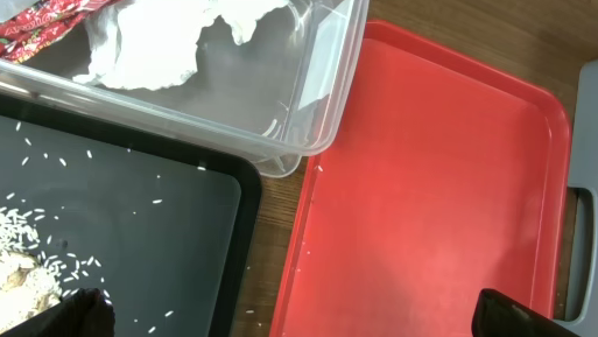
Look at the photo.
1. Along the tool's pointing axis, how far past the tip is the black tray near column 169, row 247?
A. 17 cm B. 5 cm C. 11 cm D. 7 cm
A
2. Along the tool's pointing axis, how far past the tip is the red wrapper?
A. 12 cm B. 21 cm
B
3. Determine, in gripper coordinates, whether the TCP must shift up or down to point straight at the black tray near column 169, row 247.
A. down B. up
A
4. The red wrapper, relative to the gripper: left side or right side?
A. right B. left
B
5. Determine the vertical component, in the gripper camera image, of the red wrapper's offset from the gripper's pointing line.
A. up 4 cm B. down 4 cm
A
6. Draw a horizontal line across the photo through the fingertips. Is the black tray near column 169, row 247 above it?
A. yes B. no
A
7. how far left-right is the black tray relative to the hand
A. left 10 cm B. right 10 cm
A
